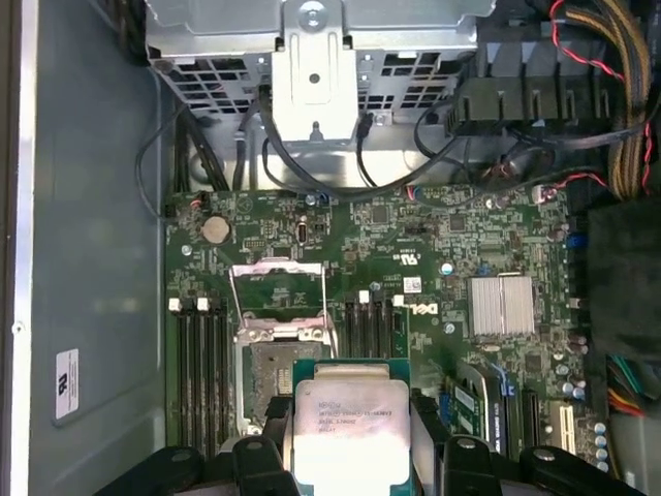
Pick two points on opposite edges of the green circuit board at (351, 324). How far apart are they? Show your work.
True size ≈ 30.0 cm
Edge pixels: (166, 324), (569, 324)
Apparent size = 569 − 166 = 403 px
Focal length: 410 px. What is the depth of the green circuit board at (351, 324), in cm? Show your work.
Distance = focal length × true size / apparent size = 410 × 30.0 / 403 = 30.5 cm
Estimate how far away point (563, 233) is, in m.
0.303
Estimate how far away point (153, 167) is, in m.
0.297
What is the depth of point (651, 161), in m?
0.239
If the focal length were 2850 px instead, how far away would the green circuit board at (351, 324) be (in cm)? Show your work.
Distance = focal length × true size / apparent size = 2850 × 30.0 / 403 = 212.2 cm
